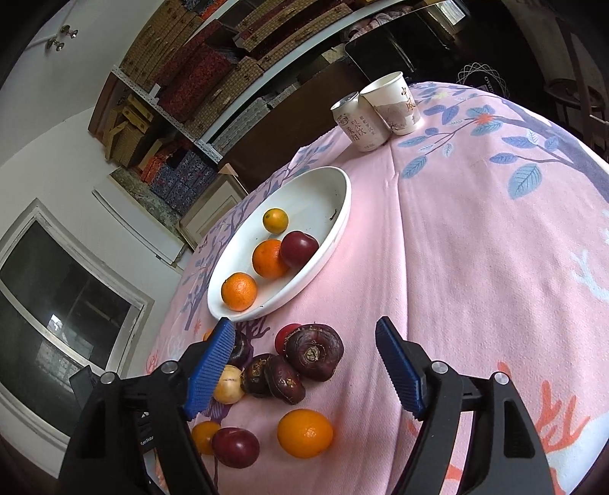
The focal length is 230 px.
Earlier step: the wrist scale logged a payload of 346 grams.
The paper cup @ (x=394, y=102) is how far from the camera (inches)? Roughly 9.8 inches.
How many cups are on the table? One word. Two
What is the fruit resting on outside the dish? A pink patterned tablecloth
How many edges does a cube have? A cube has twelve edges.
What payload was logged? 346 grams
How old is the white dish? Can't tell from the photo
